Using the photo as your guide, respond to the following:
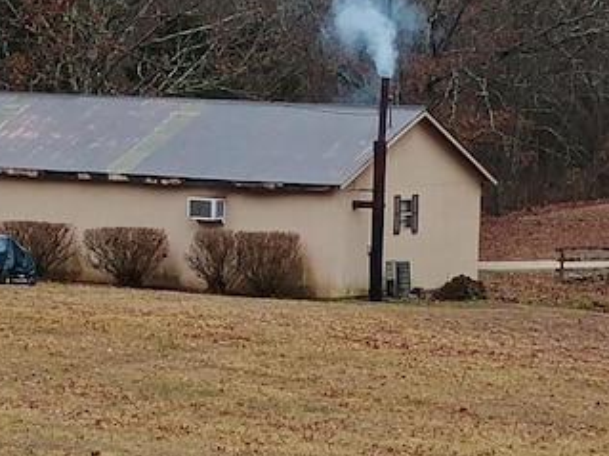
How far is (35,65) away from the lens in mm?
50065

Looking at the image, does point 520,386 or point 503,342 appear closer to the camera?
point 520,386

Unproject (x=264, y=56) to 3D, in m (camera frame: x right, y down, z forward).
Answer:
(-1.10, -4.75, 51.18)

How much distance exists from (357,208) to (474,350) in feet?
32.1

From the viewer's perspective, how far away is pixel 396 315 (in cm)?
2995

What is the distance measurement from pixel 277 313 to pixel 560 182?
139 feet

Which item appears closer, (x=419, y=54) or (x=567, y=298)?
(x=567, y=298)

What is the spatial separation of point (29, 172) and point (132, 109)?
3966 mm

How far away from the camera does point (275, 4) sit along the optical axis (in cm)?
5439

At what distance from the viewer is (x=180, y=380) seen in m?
20.7

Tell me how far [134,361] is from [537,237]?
35.3 m

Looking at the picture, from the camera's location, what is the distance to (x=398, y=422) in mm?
18933

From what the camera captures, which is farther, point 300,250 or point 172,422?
point 300,250

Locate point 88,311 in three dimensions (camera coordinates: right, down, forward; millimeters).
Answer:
(-3050, 1191, 26132)

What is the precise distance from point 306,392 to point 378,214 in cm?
1402

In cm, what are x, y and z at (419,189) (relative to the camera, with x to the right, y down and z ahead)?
(230, -77, 3750)

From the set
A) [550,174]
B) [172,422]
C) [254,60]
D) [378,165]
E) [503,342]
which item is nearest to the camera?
[172,422]

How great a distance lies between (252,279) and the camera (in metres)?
34.2

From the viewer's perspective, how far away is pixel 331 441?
17322mm

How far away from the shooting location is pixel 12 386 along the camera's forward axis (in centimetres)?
1950

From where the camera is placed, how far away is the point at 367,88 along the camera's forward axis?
55.3 metres

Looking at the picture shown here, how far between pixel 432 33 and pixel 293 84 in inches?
185

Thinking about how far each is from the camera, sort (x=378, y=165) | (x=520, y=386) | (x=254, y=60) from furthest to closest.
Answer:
(x=254, y=60)
(x=378, y=165)
(x=520, y=386)
